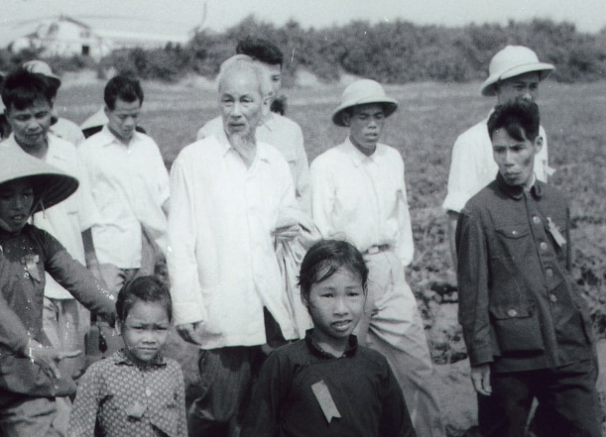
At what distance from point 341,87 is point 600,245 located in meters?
2.16

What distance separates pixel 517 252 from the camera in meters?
4.18

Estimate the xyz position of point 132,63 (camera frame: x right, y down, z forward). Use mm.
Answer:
(-1096, -993, 6604)

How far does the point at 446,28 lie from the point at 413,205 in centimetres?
194

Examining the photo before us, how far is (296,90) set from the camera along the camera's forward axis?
7328mm

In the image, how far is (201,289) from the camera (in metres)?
4.33

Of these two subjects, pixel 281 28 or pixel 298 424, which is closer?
pixel 298 424

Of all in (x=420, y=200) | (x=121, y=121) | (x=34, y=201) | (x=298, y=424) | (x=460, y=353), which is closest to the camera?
(x=298, y=424)

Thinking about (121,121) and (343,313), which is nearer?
(343,313)

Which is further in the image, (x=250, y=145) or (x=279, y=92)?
(x=279, y=92)

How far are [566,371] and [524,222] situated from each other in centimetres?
60

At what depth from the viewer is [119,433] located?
11.8 ft

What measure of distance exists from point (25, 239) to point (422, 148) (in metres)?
5.36

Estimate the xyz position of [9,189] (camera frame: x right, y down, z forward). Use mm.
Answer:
(-1113, -109, 3903)

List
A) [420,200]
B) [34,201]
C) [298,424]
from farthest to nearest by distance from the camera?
[420,200], [34,201], [298,424]

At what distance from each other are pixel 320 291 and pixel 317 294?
0.05ft

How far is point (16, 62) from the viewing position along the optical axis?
18.0 feet

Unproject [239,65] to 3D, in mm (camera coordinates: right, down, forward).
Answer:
(-270, -649, 4383)

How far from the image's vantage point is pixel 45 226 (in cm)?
464

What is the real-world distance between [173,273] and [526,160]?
149 centimetres

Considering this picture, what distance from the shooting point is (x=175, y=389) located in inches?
146

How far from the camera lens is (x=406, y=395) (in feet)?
15.6

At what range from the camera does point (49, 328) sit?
182 inches
